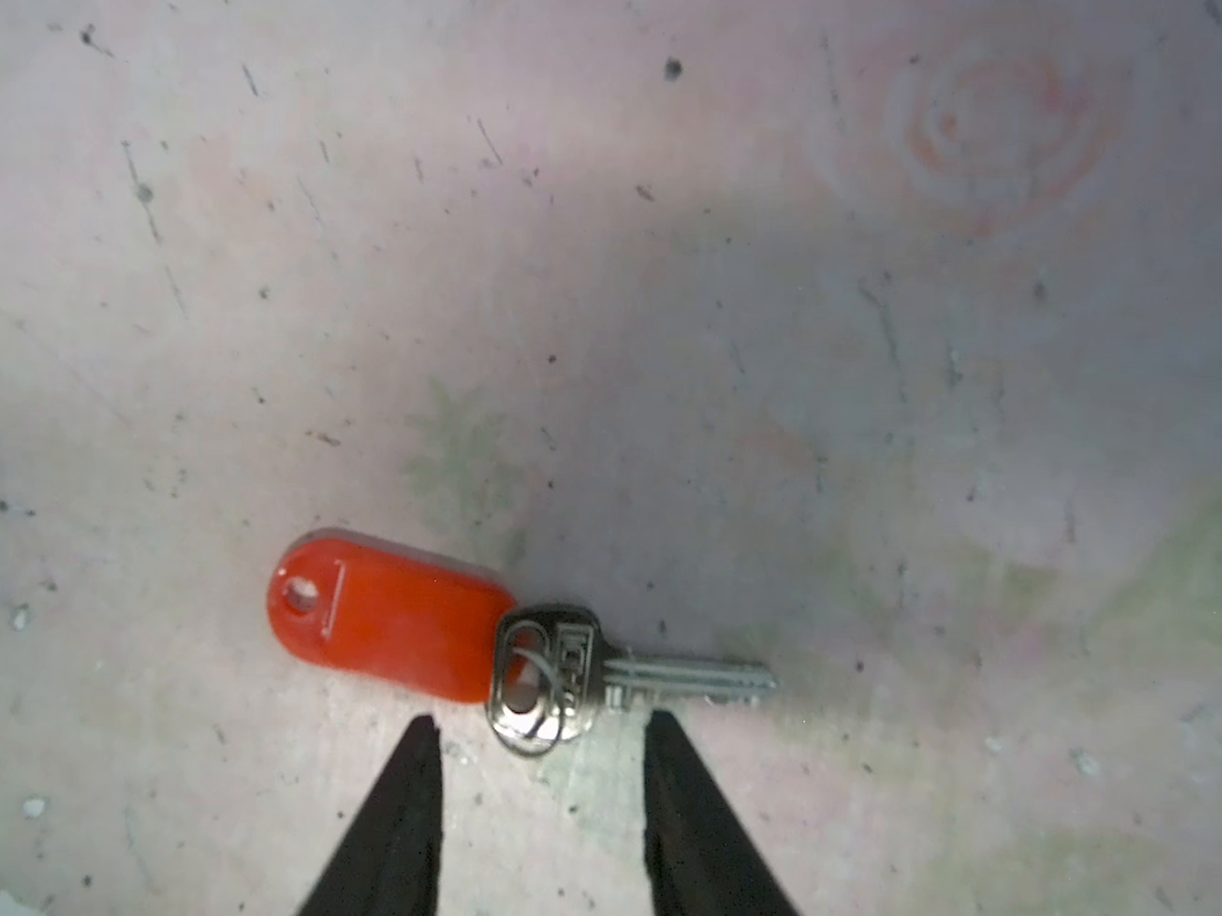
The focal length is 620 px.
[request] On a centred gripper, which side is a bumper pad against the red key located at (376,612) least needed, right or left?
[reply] right
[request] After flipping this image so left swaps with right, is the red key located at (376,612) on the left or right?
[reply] right
